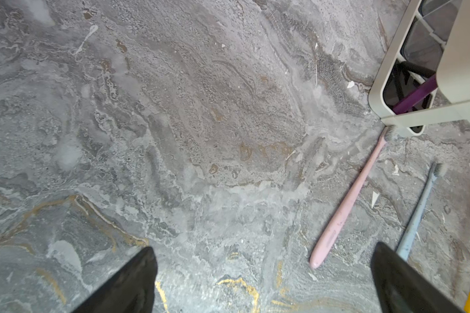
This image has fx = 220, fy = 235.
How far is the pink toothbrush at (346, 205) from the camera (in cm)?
24.7
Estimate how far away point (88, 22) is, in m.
0.185
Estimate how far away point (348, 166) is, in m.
0.258
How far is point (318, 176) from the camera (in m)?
0.243
